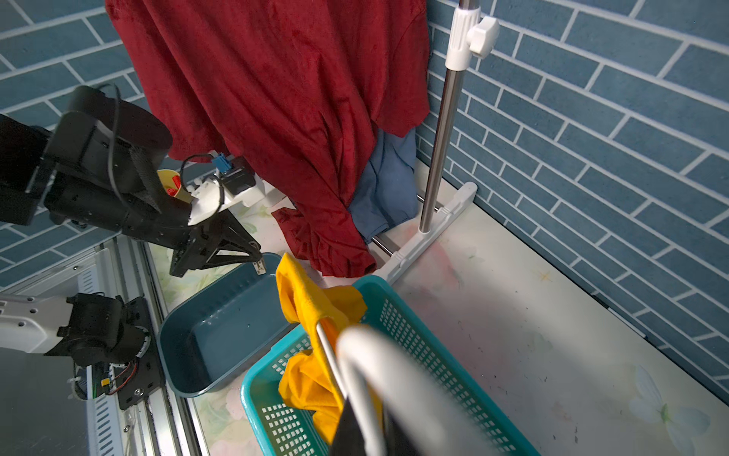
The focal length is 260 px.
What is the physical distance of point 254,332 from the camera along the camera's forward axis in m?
0.500

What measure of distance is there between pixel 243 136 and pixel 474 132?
1.529 ft

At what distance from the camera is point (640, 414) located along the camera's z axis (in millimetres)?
414

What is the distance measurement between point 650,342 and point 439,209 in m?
0.449

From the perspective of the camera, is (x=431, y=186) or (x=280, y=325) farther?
(x=280, y=325)

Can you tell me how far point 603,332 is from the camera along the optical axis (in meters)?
0.480

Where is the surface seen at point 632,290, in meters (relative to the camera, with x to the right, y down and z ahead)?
(0.474, 0.090, 0.458)

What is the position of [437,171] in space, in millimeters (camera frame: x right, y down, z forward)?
(110, -96, 407)

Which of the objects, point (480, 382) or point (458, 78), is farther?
point (480, 382)

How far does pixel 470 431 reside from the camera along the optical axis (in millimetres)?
66

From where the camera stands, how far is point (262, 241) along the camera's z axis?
612 millimetres

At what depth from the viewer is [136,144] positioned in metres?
0.232

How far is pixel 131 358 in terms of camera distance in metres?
0.467

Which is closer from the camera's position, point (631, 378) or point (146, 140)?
point (146, 140)

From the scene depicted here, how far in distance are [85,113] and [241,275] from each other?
1.148ft

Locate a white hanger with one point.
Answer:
[366, 347]

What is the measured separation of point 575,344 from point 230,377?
0.622 m

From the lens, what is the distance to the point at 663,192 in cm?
36.0
